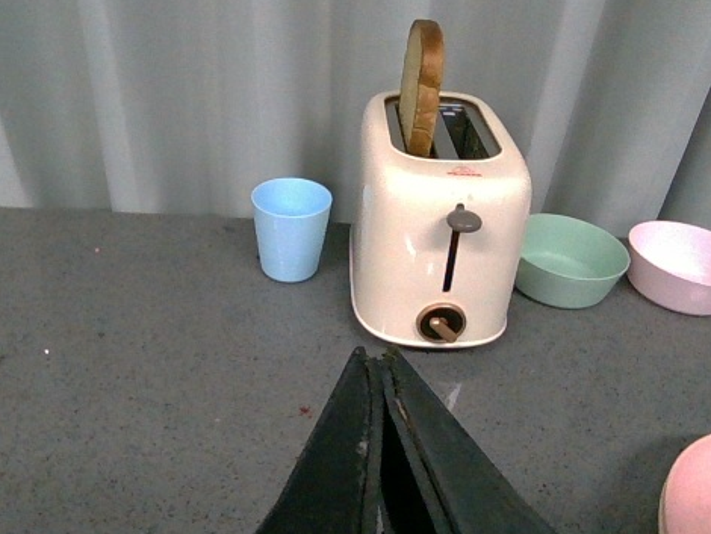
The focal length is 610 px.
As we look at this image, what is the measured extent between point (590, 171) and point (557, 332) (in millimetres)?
228

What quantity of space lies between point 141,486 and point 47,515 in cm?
5.9

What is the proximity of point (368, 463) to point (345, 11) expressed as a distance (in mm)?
597

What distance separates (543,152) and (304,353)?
1.146 ft

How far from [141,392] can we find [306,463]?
43.3cm

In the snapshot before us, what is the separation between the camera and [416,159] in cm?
47.4

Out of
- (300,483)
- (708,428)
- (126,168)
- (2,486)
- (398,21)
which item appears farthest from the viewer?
(126,168)

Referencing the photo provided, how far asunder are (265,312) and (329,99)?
0.251 m

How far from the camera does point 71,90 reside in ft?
2.066

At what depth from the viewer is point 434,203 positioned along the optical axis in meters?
0.447

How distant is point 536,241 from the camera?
688mm

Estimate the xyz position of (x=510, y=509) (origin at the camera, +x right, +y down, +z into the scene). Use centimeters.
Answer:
(1.7, 2.6, 6.7)

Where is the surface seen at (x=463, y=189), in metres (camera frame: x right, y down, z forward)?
(0.079, -0.057, 0.448)

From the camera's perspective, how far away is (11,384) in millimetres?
459

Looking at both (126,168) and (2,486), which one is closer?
(2,486)

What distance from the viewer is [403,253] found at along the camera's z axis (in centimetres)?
47.1

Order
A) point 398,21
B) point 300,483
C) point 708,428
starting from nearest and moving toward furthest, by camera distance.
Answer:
point 300,483 → point 708,428 → point 398,21

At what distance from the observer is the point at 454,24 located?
61.4cm

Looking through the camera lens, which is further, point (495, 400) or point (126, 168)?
point (126, 168)

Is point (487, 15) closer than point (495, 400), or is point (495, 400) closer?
point (495, 400)

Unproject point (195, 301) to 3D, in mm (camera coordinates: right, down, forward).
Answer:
(-152, 33, 566)

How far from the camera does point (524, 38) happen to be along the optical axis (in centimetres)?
61.3

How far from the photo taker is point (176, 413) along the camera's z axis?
45.1 cm
